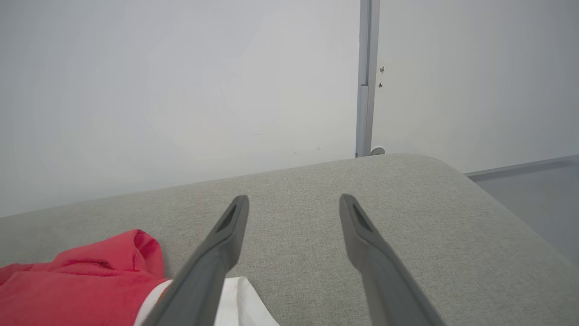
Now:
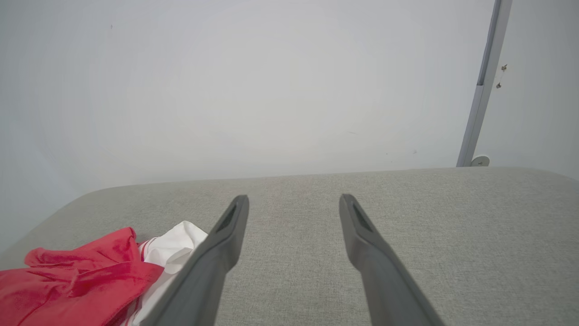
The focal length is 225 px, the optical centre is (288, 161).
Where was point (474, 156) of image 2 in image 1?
[372, 148]
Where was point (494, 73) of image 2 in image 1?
[375, 74]
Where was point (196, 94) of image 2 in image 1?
[83, 104]
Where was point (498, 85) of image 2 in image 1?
[380, 85]
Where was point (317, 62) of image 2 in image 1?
[213, 67]
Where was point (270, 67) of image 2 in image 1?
[164, 72]
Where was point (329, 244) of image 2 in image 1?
hidden
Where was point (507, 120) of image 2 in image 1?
[391, 114]
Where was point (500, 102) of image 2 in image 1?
[383, 99]
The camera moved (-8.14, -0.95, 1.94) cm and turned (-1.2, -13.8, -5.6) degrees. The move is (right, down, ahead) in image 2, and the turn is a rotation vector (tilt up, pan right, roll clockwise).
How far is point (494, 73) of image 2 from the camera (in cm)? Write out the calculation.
Match in image 1: (375, 74)
Lens distortion: too large to triangulate
Estimated depth ≈ 47.7 cm
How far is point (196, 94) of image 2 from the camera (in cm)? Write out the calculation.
Match in image 1: (83, 104)
Lens distortion: too large to triangulate
Estimated depth ≈ 53.2 cm
